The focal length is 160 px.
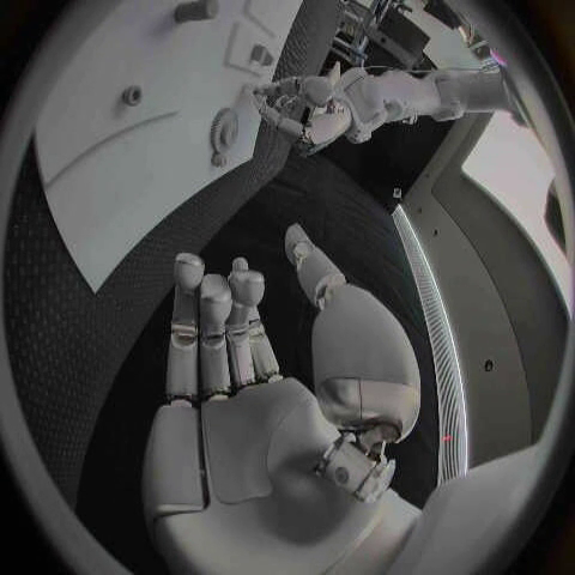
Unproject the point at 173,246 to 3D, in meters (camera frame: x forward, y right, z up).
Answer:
(0.238, -0.191, 0.056)

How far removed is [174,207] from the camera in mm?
193

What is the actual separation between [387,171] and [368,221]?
117.0 cm

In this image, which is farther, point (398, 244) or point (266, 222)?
point (398, 244)

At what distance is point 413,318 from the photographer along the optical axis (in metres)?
1.275

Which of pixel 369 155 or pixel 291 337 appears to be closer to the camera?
pixel 291 337

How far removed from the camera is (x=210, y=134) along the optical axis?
184mm

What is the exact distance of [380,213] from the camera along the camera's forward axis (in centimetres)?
241.2

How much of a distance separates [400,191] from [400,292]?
1.946 metres

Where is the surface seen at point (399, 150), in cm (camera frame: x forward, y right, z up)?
(193.9, 197.8, 186.0)

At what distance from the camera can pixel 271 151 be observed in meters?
0.483

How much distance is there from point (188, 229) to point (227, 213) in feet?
0.513

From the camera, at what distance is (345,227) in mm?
1561

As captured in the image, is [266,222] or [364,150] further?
[364,150]

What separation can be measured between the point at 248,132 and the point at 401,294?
1.717 meters

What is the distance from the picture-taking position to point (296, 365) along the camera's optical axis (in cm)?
69.0

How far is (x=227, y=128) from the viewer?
0.190 metres
